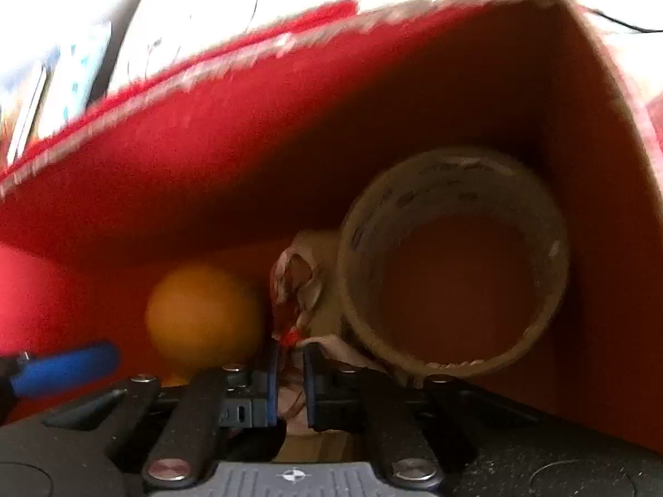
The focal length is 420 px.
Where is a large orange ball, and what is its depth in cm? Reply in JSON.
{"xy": [203, 315], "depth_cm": 16.2}
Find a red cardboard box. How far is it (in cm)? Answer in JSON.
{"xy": [237, 52], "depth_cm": 9.3}
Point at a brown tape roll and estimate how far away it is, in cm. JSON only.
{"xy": [450, 168], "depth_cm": 13.9}
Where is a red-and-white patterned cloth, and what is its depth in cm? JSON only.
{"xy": [299, 269], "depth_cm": 15.5}
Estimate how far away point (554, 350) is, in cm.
13.8
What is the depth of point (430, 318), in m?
0.168
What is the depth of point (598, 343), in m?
0.089
